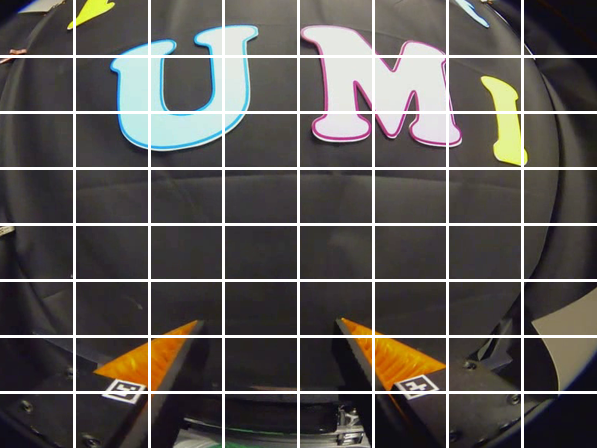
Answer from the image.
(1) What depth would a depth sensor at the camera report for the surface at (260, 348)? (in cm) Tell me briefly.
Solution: Looks like 58.1 centimetres.
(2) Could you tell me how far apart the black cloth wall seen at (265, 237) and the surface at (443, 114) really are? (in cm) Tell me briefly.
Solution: I'd say 49.4 centimetres.
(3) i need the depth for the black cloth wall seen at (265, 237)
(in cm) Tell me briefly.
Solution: About 48.8 centimetres from the camera.
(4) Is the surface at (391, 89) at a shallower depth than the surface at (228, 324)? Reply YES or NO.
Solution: YES
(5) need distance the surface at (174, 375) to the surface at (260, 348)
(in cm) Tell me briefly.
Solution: Close to 58.5 centimetres.
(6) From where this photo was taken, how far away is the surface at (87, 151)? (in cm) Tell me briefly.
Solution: 38.7 centimetres or so.
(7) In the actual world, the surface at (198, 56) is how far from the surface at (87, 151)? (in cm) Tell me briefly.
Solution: Roughly 33.3 centimetres in a straight line.
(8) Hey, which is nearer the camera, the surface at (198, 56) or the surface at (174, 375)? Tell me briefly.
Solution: The surface at (174, 375), it seems.
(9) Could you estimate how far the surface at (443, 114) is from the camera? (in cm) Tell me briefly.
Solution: Its depth is about 43.7 centimetres.
